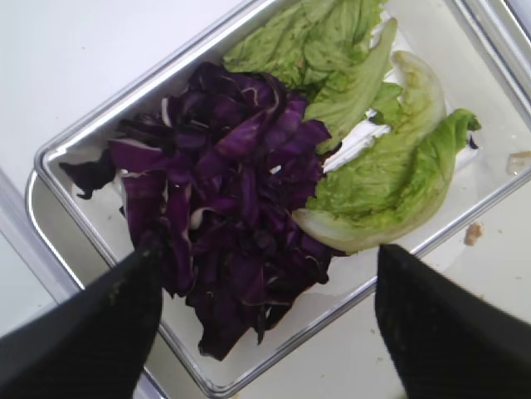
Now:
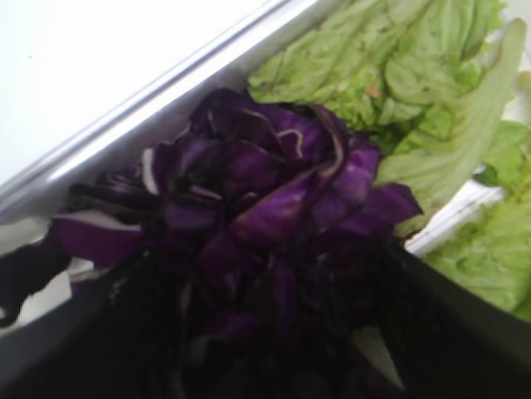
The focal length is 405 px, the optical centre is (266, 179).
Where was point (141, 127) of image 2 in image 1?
[160, 85]
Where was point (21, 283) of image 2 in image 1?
[91, 179]
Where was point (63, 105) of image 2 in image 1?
[106, 79]
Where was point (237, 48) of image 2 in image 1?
[215, 38]
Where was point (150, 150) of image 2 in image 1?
[166, 99]
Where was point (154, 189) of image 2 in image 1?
[169, 123]
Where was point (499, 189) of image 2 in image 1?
[385, 126]
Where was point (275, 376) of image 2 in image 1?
[243, 233]
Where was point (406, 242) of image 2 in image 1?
[327, 160]
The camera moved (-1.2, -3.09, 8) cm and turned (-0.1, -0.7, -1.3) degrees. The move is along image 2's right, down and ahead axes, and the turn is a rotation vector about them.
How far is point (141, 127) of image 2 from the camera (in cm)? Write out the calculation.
Match in image 1: (160, 85)
Lens distortion: small
Corrected for the turn = (160, 85) rotated by (0.1, 0.7, 1.3) degrees = (167, 82)
Shift in y = 82 − 127 = -45 px
Pixels from centre = 82 − 179 = -97 px
Depth = (focal length × move down − pixels from centre × move ahead) ÷ shift = (405 × (-3.09) − (-97) × 8) ÷ (-45) = (-1251.45 − (-776)) ÷ (-45) = -475.45 ÷ (-45) = 10.6 cm
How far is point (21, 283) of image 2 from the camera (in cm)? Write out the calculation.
Match in image 1: (91, 179)
Lens distortion: small
Corrected for the turn = (91, 179) rotated by (0.1, 0.7, 1.3) degrees = (97, 174)
Shift in y = 174 − 283 = -109 px
Pixels from centre = 174 − 179 = -5 px
Depth = (focal length × move down − pixels from centre × move ahead) ÷ shift = (405 × (-3.09) − (-5) × 8) ÷ (-109) = (-1251.45 − (-40)) ÷ (-109) = -1211.45 ÷ (-109) = 11.1 cm
